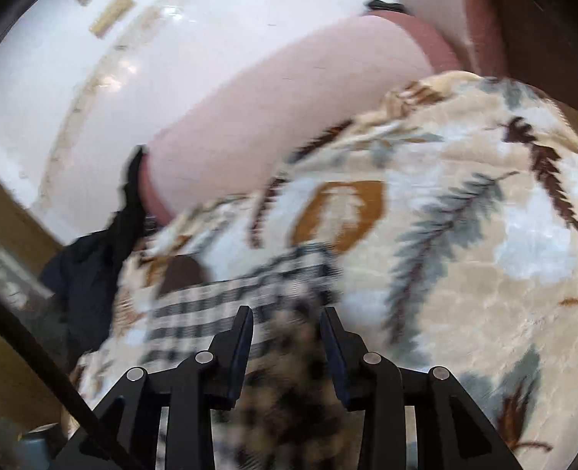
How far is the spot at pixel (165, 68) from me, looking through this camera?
51.0 cm.
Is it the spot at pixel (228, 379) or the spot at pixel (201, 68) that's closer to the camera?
The spot at pixel (228, 379).
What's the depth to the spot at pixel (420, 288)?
17.7 cm.
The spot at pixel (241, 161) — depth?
44.7 cm.
